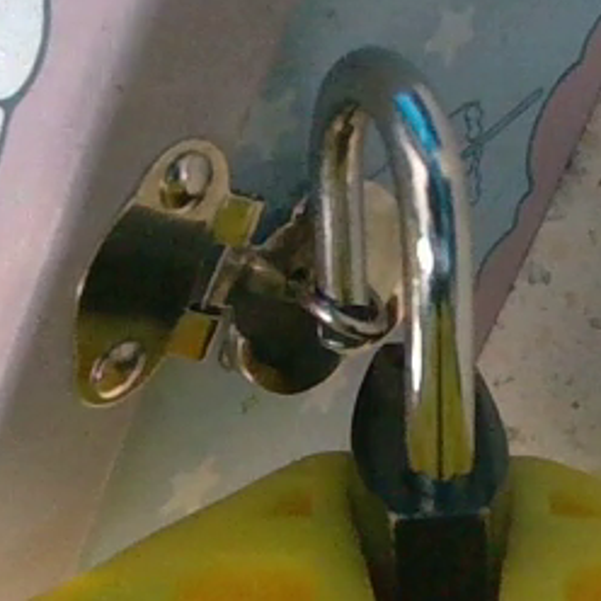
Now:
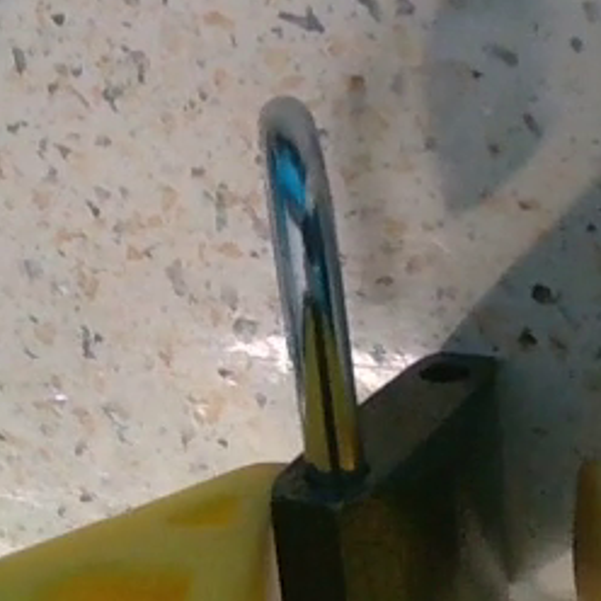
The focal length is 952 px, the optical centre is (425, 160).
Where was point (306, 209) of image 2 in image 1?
moved
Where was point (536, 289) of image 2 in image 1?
moved
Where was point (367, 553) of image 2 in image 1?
moved
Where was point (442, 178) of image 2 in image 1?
moved
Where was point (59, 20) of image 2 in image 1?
out of view
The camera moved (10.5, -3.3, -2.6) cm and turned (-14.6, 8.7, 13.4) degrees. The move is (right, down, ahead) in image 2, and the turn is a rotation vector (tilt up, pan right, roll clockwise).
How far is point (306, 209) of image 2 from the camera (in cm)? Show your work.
Same point in image 1: it moved, so can't triangulate
Depth by eye ~ 8.2 cm
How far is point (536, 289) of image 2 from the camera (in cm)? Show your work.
Same point in image 1: it moved, so can't triangulate
Depth by eye ~ 9.7 cm
